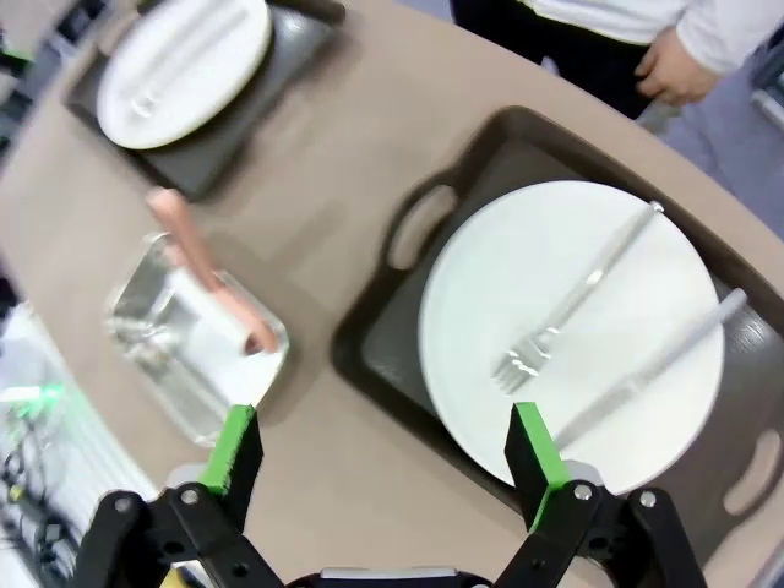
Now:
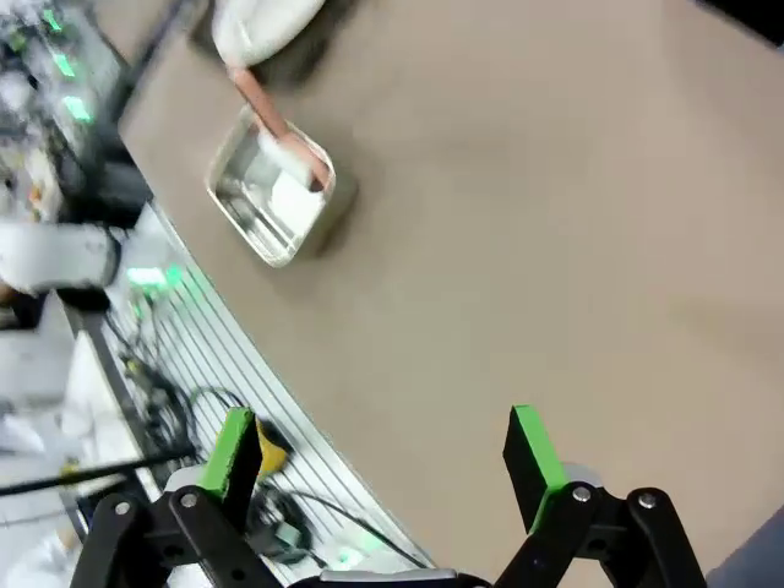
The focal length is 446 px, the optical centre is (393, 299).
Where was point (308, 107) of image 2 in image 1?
[232, 238]
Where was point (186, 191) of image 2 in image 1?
[76, 317]
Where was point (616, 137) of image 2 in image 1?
[598, 309]
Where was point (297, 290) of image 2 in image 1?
hidden
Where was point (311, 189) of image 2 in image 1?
[251, 355]
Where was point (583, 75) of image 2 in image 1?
[565, 237]
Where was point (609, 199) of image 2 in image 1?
[591, 375]
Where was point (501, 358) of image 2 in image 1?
[483, 537]
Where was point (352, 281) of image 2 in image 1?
[302, 459]
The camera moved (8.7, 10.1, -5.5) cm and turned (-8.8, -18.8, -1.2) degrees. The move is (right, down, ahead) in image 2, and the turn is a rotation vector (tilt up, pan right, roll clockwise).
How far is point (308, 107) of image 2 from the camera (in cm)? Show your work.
Match in image 1: (232, 238)
Lens distortion: too large to triangulate
Depth ≈ 50.0 cm
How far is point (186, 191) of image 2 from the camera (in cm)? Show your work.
Match in image 1: (76, 317)
Lens distortion: too large to triangulate
Depth ≈ 62.1 cm
